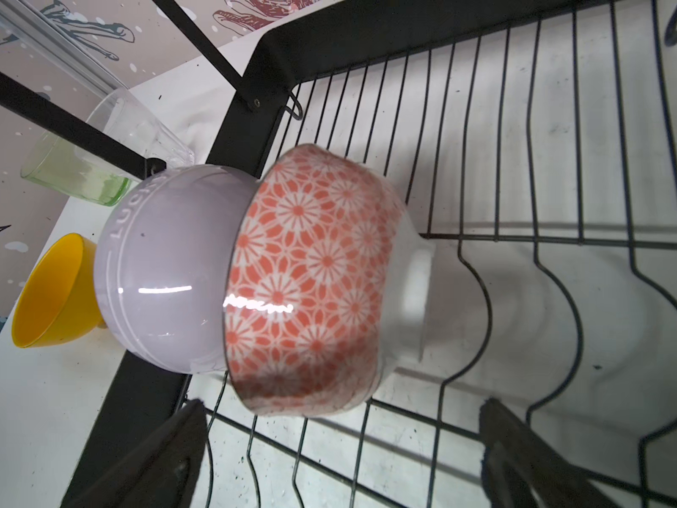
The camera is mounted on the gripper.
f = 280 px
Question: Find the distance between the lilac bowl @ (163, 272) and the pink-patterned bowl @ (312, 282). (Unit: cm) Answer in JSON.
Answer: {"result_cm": 7.6}

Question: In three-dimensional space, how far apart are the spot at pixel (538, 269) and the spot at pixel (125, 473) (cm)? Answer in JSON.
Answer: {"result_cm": 18.3}

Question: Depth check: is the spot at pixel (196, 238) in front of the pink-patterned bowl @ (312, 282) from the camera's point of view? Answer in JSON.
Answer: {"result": false}

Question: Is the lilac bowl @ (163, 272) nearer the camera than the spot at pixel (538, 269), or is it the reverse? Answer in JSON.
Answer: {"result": "lilac bowl @ (163, 272)"}

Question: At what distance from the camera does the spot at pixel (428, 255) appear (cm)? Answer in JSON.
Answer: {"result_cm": 11.0}

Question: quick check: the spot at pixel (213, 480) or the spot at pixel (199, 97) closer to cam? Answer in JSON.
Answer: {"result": "spot at pixel (213, 480)"}

